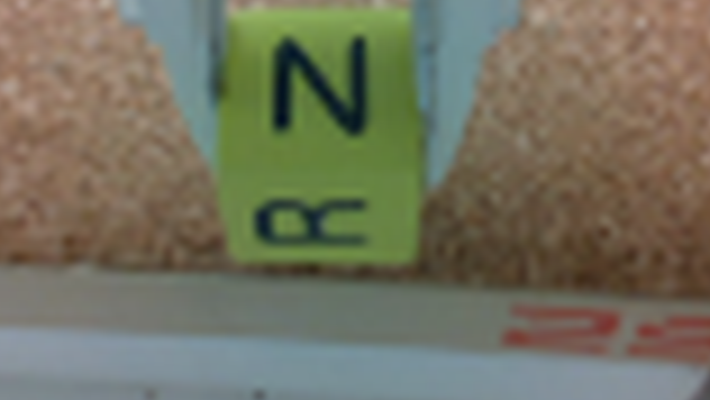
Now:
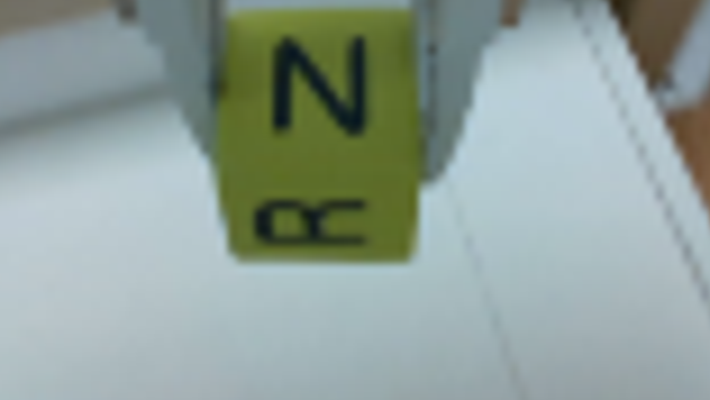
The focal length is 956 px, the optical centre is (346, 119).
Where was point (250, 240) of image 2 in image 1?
moved
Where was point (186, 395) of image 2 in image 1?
out of view
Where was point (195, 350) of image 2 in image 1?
out of view
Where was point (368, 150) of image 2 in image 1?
moved
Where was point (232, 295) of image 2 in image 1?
out of view
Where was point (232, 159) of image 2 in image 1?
moved
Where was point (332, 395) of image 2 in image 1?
out of view
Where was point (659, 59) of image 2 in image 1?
out of view
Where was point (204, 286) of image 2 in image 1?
out of view
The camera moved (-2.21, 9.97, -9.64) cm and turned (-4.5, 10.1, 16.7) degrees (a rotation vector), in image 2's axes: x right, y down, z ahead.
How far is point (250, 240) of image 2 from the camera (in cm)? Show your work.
In image 1: it moved, so can't triangulate
Depth ≈ 20.9 cm
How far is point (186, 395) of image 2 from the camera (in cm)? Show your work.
In image 1: out of view, so can't triangulate
Depth ≈ 33.6 cm
